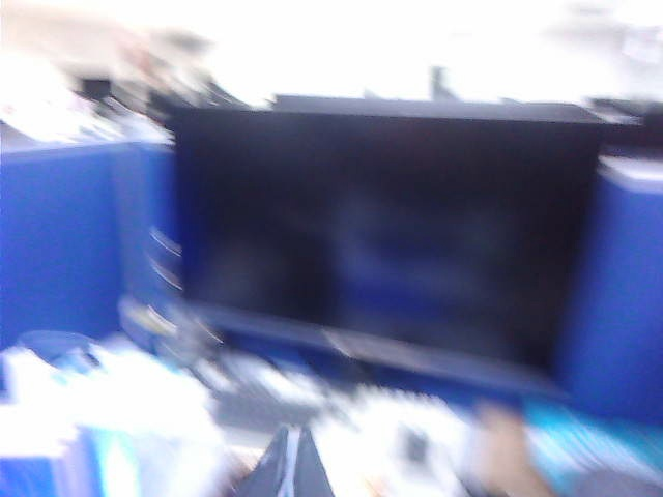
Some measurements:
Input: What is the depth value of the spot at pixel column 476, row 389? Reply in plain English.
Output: The range from the camera to the spot at pixel column 476, row 389 is 32.7in.
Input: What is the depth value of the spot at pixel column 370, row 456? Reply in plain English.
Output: The range from the camera to the spot at pixel column 370, row 456 is 26.9in.
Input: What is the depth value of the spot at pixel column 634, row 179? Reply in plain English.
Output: The range from the camera to the spot at pixel column 634, row 179 is 25.2in.
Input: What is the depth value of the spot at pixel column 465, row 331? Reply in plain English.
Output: The range from the camera to the spot at pixel column 465, row 331 is 26.1in.
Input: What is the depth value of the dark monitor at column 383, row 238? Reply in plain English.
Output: The range from the camera to the dark monitor at column 383, row 238 is 25.7in.
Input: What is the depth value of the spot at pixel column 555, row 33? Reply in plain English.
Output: The range from the camera to the spot at pixel column 555, row 33 is 81.5in.
